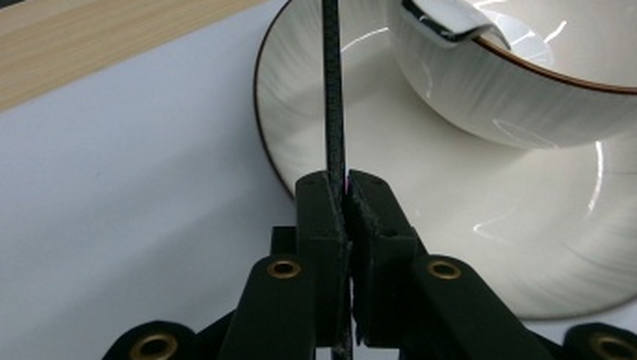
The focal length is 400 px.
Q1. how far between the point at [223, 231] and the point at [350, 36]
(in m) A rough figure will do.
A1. My estimate is 0.11 meters.

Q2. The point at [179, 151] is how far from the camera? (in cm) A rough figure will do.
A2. It's 18 centimeters away.

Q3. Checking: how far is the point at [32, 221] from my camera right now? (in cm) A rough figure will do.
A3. 16 centimeters from the camera.

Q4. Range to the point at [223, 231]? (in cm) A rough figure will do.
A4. Depth: 16 centimeters.

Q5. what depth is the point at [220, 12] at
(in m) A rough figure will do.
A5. The point at [220, 12] sits about 0.25 meters away.

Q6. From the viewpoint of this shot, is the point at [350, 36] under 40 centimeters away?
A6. yes

